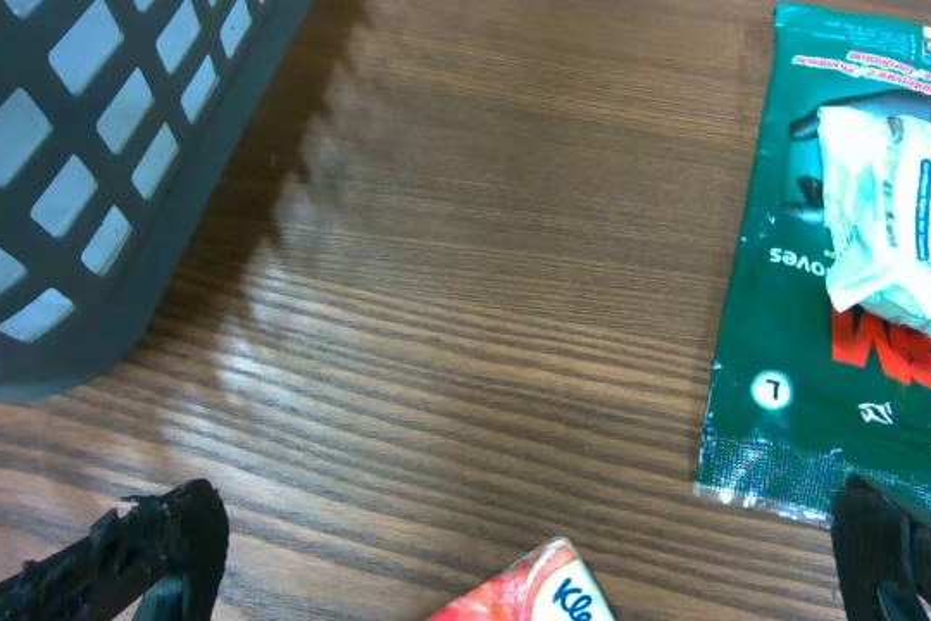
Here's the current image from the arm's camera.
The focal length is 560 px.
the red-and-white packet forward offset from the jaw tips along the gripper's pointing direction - 5 cm
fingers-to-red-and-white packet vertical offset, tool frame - 8 cm down
